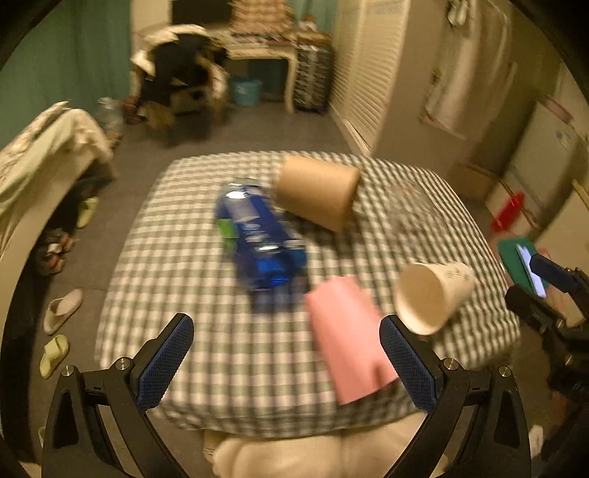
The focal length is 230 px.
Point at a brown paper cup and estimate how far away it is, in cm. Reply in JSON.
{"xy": [316, 189], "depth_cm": 23.4}
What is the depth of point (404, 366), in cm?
7.9
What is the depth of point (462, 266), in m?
0.193
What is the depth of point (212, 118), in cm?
176.9
